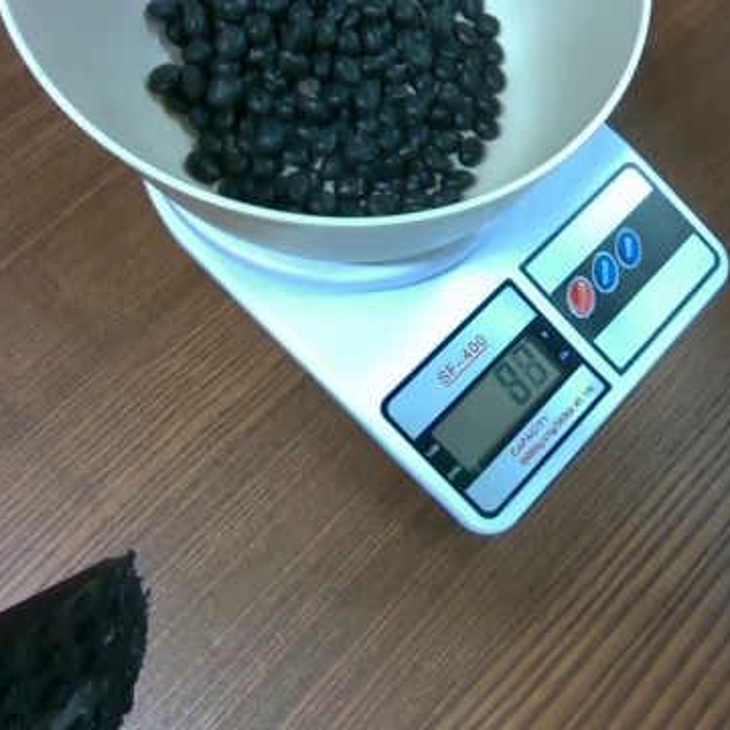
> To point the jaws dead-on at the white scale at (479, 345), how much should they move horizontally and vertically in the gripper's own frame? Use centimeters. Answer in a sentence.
Move the gripper 0.5cm right and 2.5cm down.
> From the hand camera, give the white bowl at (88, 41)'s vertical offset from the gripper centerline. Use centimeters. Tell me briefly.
Target offset 7.4cm up.
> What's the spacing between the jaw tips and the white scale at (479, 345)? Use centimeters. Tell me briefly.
14.7cm.
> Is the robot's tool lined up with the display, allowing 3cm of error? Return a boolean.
false
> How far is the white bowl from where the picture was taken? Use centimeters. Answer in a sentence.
The depth is 18.7cm.
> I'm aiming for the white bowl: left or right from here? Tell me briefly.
Left, judging by the image.
